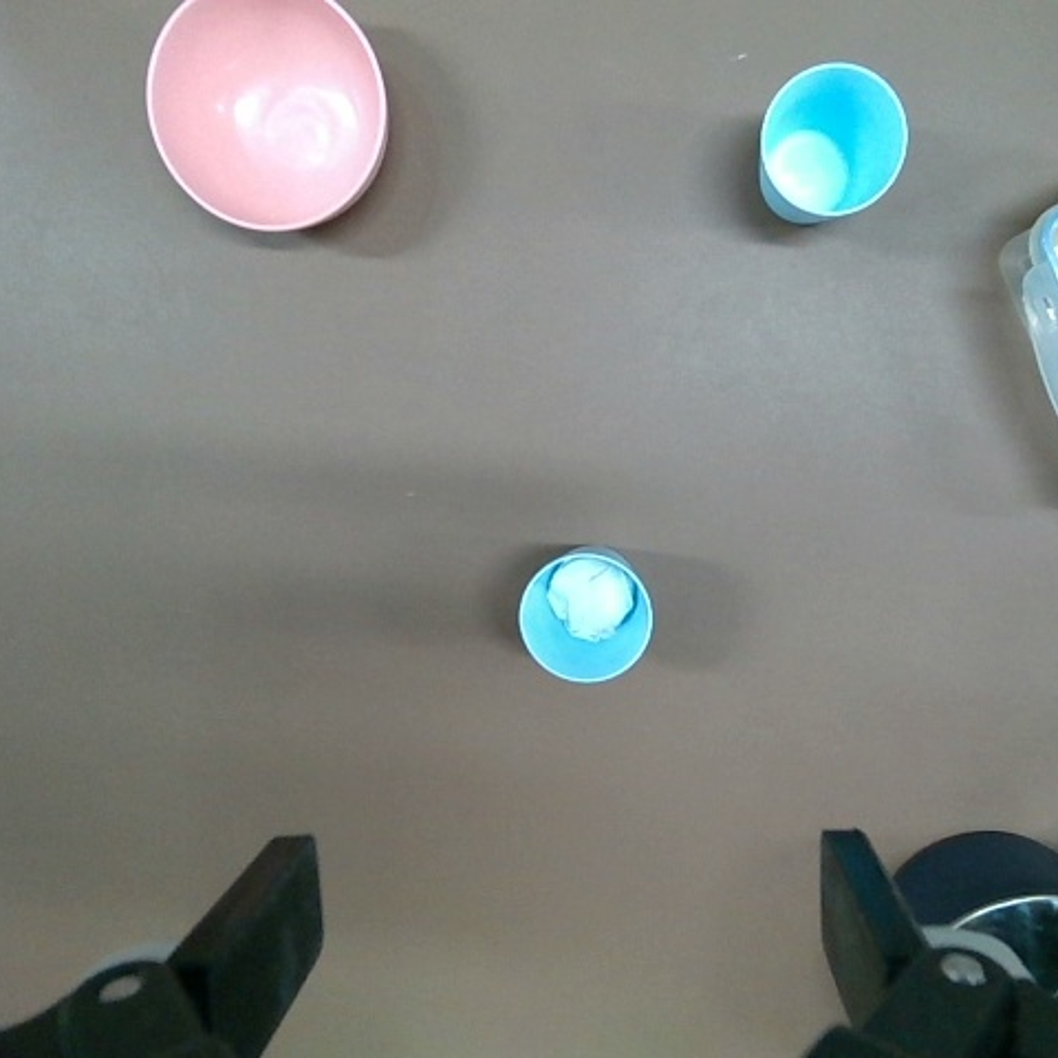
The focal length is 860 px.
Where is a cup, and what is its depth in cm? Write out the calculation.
Pixel: (836, 122)
Edge pixels: (834, 62), (834, 217)
Size in the image = 217 − 62 = 155 px
Real size ≈ 8.5 cm
Distance = focal length × real size ÷ size in the image = 860 × 8.5 ÷ 155 = 47.2 cm
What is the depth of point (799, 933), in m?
0.610
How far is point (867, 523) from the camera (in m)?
0.556
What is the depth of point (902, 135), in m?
0.455
